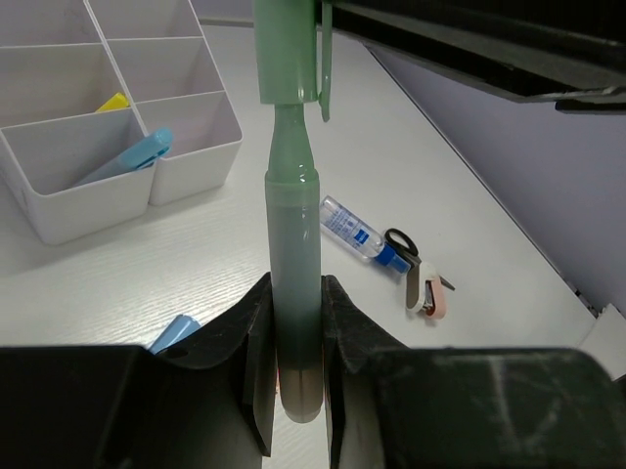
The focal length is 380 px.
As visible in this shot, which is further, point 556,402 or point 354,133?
point 354,133

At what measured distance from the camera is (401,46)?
94 mm

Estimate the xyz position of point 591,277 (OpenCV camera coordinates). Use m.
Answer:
(0.478, 0.066, 0.656)

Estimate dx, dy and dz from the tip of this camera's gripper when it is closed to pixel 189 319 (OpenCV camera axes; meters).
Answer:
(-0.100, 0.050, 0.169)

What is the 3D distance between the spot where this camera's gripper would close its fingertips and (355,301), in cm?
28.2

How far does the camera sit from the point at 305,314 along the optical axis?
0.11 metres

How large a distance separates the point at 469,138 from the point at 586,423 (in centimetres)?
79.4

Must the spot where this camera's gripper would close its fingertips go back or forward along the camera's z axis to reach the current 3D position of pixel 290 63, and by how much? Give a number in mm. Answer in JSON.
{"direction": "back", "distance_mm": 62}

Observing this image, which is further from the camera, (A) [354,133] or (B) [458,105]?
(B) [458,105]

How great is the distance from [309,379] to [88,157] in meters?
0.35

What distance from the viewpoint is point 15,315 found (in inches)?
11.01

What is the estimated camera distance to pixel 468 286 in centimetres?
51.8

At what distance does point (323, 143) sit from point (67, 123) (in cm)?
33.5

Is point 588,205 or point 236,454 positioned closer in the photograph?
point 236,454

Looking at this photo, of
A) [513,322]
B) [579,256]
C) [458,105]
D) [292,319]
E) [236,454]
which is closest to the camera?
[236,454]

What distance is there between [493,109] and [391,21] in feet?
2.36

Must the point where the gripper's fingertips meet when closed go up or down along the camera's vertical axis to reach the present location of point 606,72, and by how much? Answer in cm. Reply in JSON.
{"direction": "up", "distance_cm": 4.4}

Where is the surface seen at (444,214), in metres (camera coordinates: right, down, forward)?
(0.197, -0.039, 0.585)

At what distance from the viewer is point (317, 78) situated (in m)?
0.09

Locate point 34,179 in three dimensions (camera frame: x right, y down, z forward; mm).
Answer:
(-225, -49, 303)

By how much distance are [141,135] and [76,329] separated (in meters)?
0.16

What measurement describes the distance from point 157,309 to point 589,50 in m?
0.33

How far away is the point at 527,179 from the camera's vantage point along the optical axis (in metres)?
0.69

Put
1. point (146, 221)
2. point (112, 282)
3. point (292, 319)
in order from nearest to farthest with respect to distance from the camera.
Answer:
1. point (292, 319)
2. point (112, 282)
3. point (146, 221)

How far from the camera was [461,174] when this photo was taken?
67.4 centimetres

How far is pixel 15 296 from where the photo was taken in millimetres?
286

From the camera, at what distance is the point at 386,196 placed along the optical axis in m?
0.55
